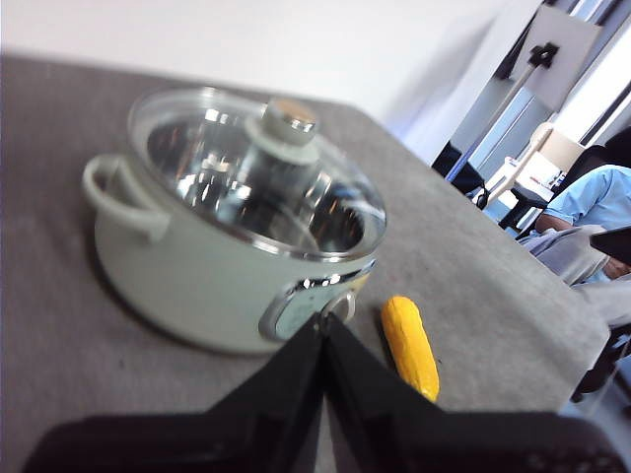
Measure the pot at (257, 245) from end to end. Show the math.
Physical span ≈ 22.3 cm
Endpoints: (88, 199), (378, 243)
Span in pixels = √((378 − 88)² + (243 − 199)²) = 293 px
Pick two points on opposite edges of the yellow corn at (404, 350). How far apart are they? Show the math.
Physical span ≈ 4.1 cm
Endpoints: (392, 355), (428, 343)
Span in pixels = √((428 − 392)² + (355 − 343)²) = 38 px
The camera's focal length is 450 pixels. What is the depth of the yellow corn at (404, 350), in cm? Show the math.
Depth = focal length × physical span ÷ span in pixels = 450 × 4.1 ÷ 38 = 48.6 cm
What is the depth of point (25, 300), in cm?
34.4
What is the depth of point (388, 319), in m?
0.514
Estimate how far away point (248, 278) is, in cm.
31.4
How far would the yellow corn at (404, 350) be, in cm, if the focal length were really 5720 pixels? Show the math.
Depth = focal length × physical span ÷ span in pixels = 5720 × 4.1 ÷ 38 = 617.2 cm
